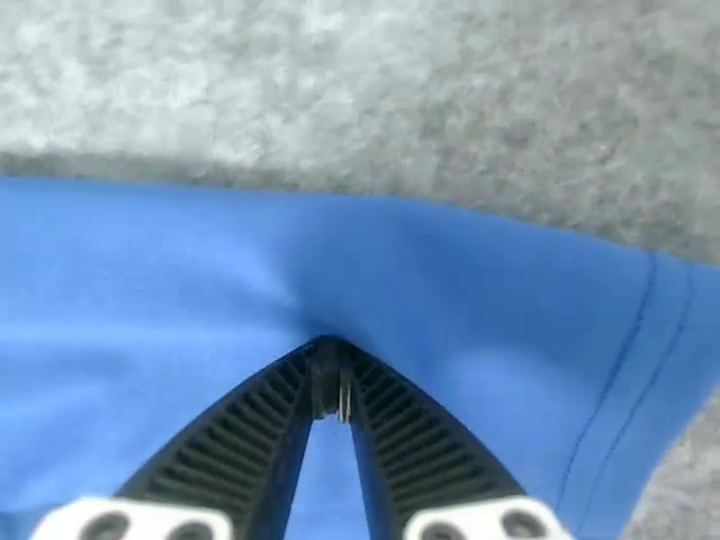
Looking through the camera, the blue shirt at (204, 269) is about 11.7 cm away.
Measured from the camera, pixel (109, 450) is 13.3 cm away.
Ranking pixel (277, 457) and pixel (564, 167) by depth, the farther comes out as pixel (564, 167).
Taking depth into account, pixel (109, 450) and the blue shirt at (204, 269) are 5.9 cm apart.
